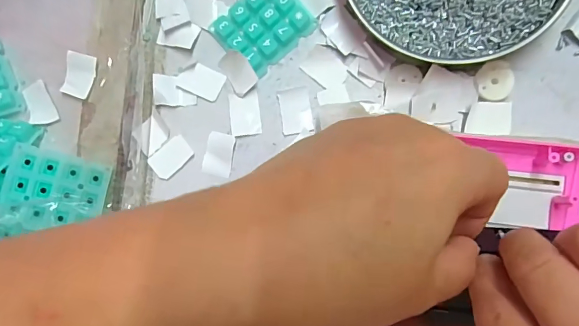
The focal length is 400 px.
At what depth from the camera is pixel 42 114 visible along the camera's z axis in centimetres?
28.2

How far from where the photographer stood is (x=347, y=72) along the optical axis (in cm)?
26.6

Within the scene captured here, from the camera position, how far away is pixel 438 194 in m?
0.123

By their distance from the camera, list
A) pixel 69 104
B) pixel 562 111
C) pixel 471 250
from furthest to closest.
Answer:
pixel 69 104 > pixel 562 111 > pixel 471 250

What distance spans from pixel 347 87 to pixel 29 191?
0.695 feet

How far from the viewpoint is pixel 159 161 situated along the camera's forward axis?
275 mm

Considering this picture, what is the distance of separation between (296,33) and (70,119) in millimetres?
166

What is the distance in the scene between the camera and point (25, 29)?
0.296 meters

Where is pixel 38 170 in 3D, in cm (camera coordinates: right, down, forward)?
(-15.7, 0.5, 25.3)

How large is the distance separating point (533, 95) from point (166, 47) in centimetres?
24.3

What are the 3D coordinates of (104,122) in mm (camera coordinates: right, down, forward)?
(-126, -27, 276)

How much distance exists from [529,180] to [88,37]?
0.295 m

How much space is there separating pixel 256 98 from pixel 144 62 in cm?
8.4

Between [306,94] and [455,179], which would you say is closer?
[455,179]

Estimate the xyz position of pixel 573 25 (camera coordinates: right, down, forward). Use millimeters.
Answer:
(172, -82, 246)

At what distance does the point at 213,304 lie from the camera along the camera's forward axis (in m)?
0.103

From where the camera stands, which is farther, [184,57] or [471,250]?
[184,57]

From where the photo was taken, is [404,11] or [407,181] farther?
[404,11]

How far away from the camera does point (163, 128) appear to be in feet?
0.917

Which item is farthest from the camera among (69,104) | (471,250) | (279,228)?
(69,104)

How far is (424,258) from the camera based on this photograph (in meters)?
0.120

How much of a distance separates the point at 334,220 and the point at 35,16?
0.962 feet

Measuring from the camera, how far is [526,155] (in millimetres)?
215
